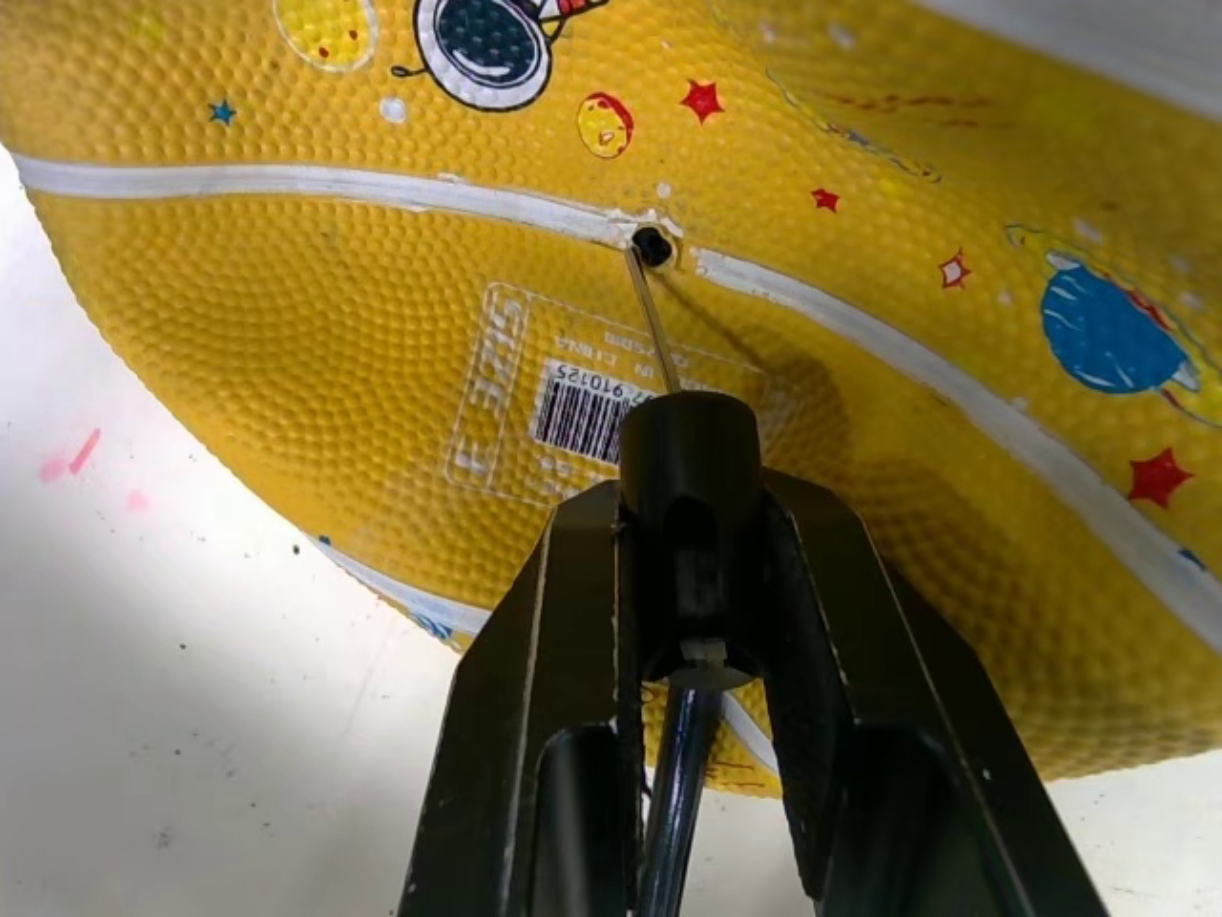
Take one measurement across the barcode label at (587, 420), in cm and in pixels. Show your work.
True size ~ 1.2 cm
Edges: (577, 454), (601, 375)
Size in the image = sqrt((601 - 577)**2 + (454 - 375)**2) = 83 px
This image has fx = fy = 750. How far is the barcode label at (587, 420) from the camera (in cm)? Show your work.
Depth = focal length * true size / size in the image = 750 * 1.2 / 83 = 10.8 cm
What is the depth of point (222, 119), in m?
0.100
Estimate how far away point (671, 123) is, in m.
0.098
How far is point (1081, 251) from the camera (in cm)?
7.5
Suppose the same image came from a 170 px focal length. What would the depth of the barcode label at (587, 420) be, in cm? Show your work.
Depth = focal length * true size / size in the image = 170 * 1.2 / 83 = 2.5 cm
